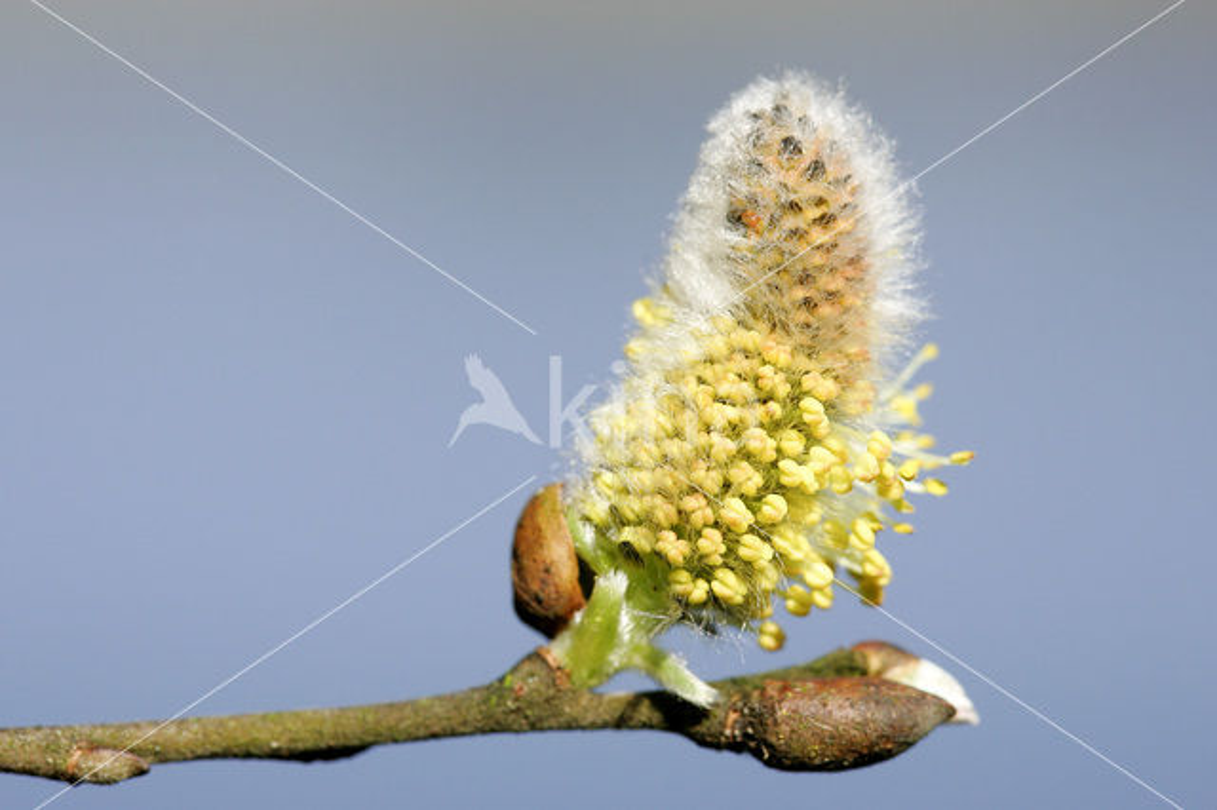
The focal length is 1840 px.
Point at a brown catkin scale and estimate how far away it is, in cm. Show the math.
Position in the image: (841, 713)
Edge pixels: (740, 729), (953, 713)
Size in pixels = √((953 - 740)² + (729 - 713)²) = 214 px
Real size ≈ 1.0 cm
Depth = focal length × real size / size in pixels = 1840 × 1.0 / 214 = 8.6 cm
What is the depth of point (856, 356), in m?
0.091
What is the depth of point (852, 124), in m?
0.091
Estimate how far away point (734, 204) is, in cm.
9.1
